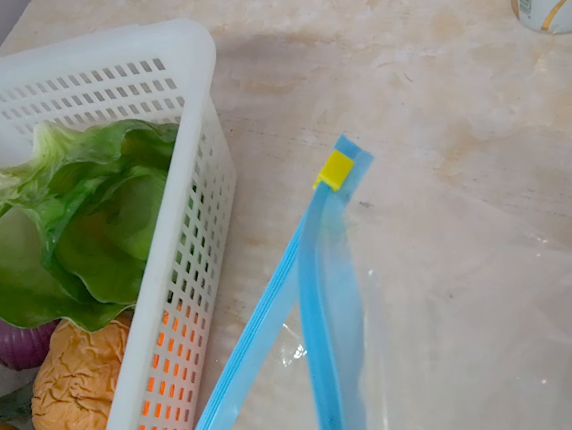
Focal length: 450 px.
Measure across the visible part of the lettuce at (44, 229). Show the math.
True size ≈ 12.2 cm
Edge pixels: (32, 327), (58, 125)
Size in pixels = √((58 − 32)² + (327 − 125)²) = 204 px
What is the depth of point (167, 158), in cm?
25.8
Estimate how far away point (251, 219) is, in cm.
33.6
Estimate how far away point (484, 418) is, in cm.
24.0
